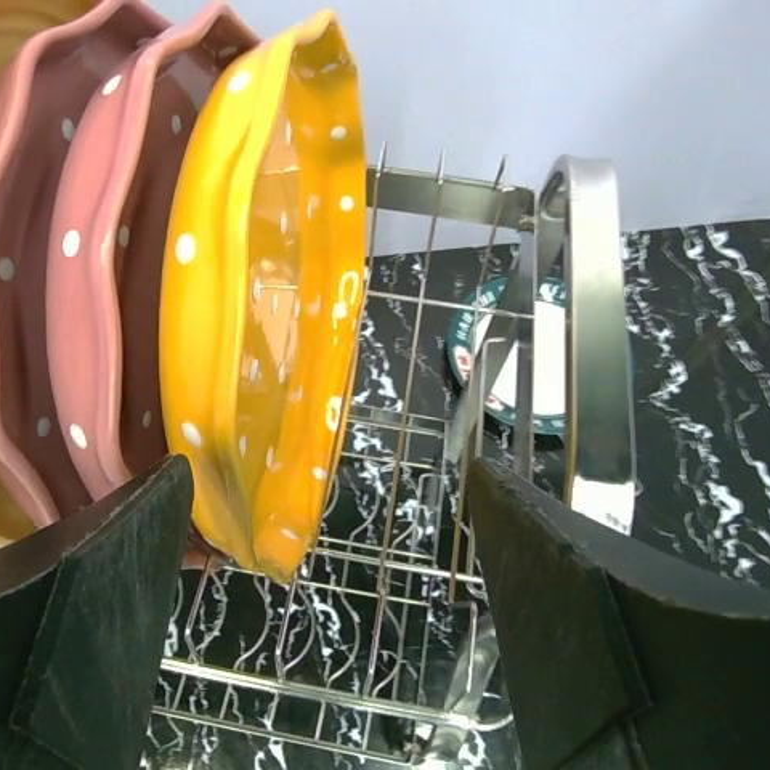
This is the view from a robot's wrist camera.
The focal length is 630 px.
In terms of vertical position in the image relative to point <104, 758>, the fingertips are further up.
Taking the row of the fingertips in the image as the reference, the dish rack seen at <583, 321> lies above it.
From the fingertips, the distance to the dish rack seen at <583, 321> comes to 120 millimeters.
